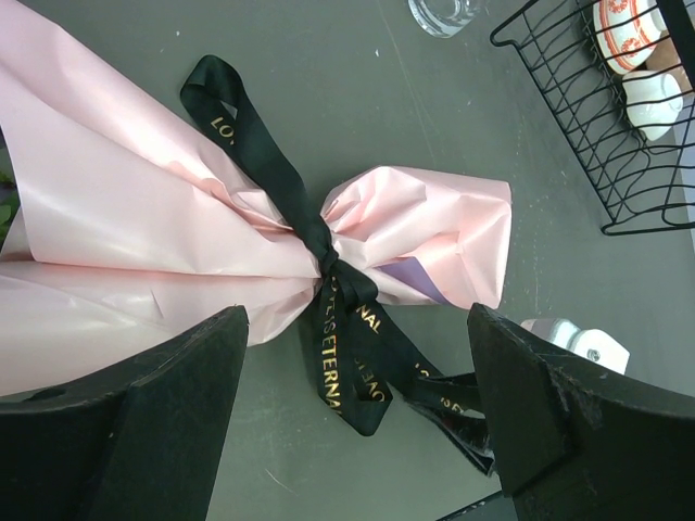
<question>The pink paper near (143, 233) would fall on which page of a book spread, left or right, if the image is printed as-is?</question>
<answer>Left.</answer>
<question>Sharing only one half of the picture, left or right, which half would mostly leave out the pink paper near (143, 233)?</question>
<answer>Right.</answer>
